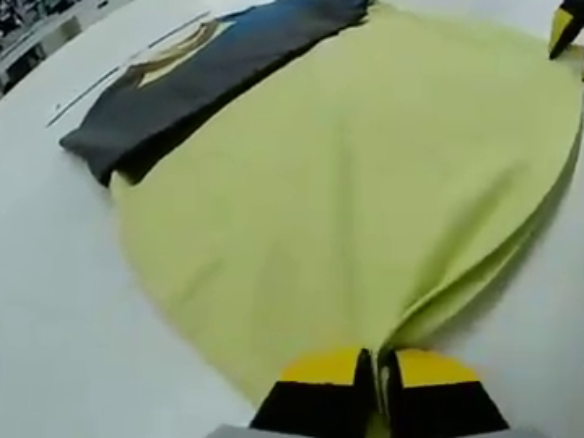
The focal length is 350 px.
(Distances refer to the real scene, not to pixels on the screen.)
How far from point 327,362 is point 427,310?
0.148 ft

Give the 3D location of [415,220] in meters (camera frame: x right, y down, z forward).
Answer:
(0.054, 0.001, 0.144)

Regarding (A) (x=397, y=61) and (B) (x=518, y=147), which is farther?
(A) (x=397, y=61)

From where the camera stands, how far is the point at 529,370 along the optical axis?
0.312 ft

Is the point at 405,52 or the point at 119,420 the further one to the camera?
the point at 405,52

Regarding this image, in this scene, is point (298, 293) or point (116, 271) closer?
point (298, 293)

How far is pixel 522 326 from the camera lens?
10.6 centimetres

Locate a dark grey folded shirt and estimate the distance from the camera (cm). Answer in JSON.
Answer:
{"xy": [204, 65], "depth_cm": 29.5}

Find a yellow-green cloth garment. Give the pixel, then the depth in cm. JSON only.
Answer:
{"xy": [358, 171], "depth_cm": 17.1}

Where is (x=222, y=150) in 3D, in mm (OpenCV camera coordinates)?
(-44, -41, 207)

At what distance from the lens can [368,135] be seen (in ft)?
0.61

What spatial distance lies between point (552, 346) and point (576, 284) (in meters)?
0.03

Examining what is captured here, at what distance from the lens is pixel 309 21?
313 millimetres

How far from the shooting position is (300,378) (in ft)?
0.31

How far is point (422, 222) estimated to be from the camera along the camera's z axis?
0.14 metres

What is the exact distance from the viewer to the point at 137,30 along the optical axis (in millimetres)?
503

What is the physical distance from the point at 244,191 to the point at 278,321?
7.4 centimetres

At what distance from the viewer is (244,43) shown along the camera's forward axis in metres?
0.31

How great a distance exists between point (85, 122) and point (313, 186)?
26.8cm

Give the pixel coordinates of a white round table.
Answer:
(0, 310)
